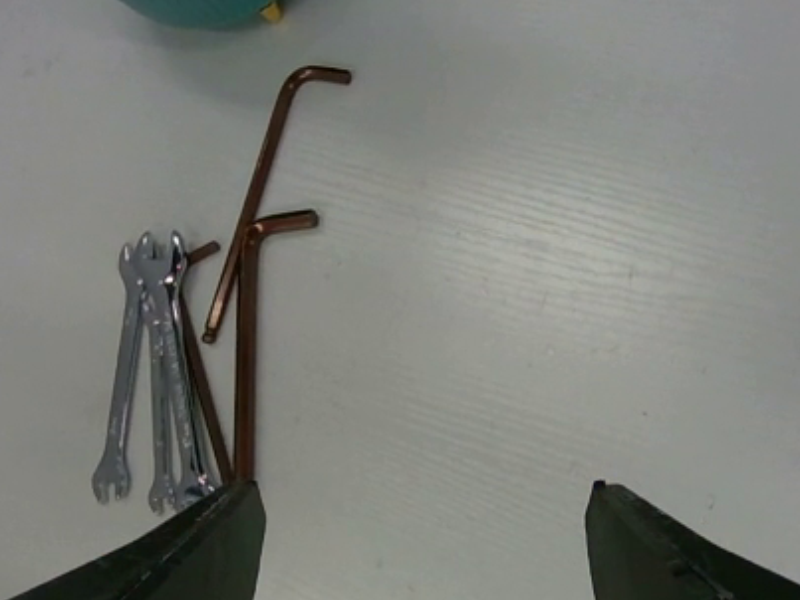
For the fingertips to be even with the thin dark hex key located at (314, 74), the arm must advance 28cm.
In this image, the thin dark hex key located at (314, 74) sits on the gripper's left.
